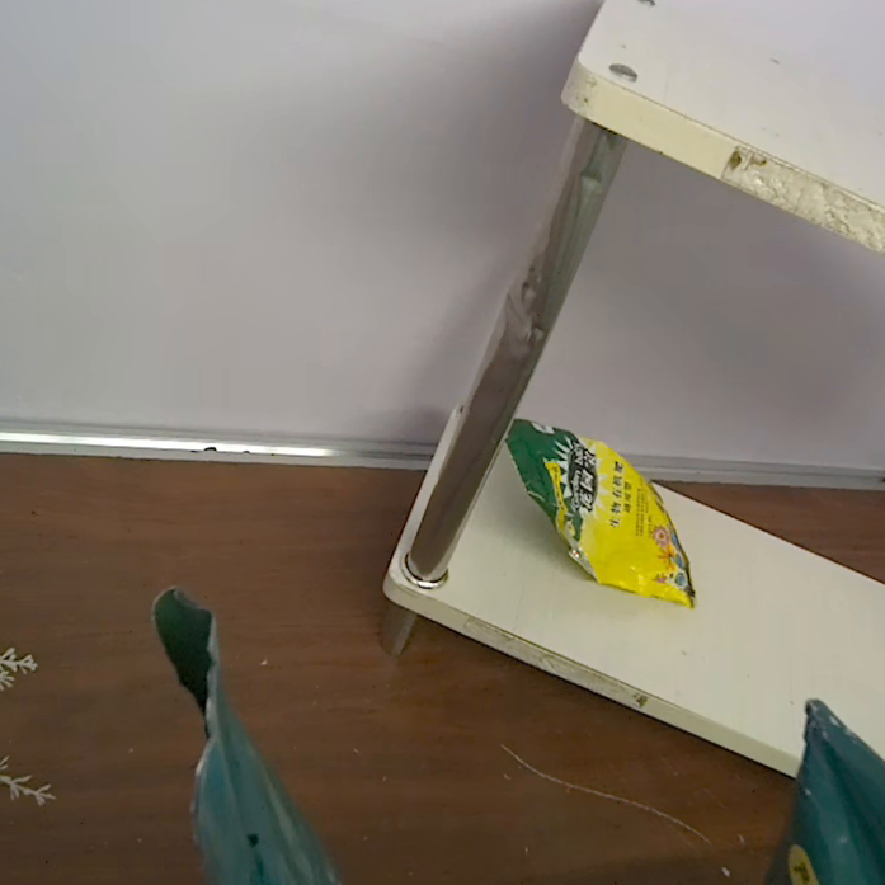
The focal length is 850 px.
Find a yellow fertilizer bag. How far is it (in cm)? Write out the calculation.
Position in the image: (608, 516)
Opposite edges: (548, 429), (669, 601)
Size in pixels = sqrt((669 - 548)^2 + (601 - 429)^2) = 210 px
Actual size ≈ 13.2 cm
Depth = focal length * actual size / size in pixels = 850 * 13.2 / 210 = 53.4 cm
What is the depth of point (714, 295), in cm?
67.9
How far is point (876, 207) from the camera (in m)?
0.345
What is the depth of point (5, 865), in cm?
39.6
